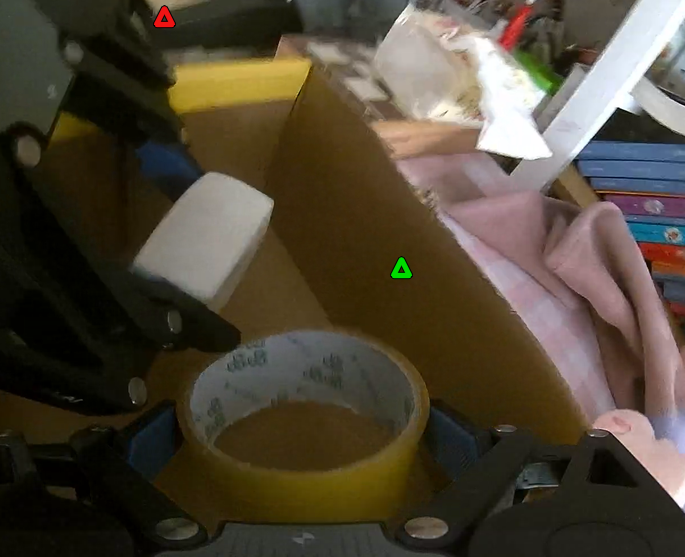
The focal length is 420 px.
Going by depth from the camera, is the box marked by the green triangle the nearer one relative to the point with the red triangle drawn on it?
yes

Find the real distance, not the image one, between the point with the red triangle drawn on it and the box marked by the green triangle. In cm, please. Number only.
43.6

